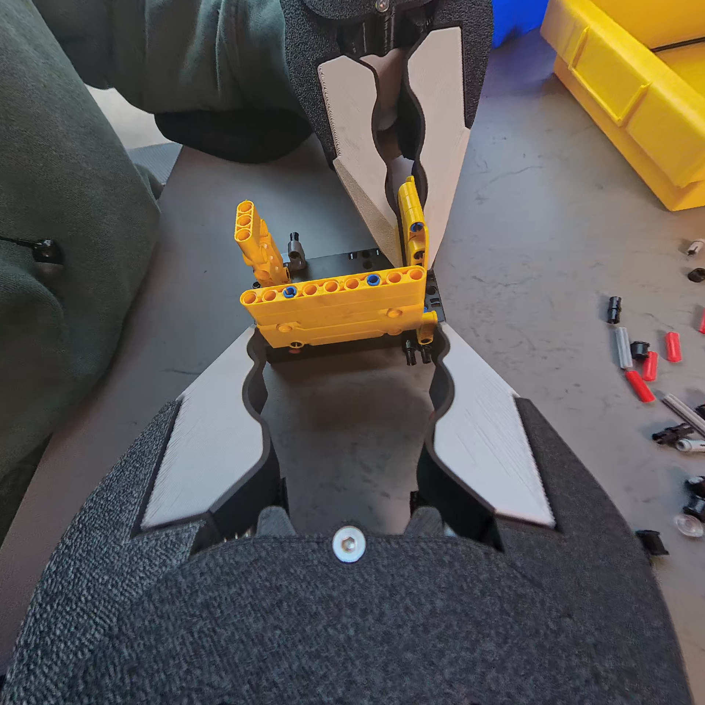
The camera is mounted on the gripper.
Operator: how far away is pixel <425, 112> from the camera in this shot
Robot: 13.4 cm
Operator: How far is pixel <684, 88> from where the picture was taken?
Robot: 16.1 cm
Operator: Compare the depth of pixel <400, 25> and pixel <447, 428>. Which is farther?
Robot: pixel <400, 25>
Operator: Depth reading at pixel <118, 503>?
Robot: 6.1 cm
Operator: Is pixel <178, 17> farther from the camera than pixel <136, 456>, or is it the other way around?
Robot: pixel <178, 17>
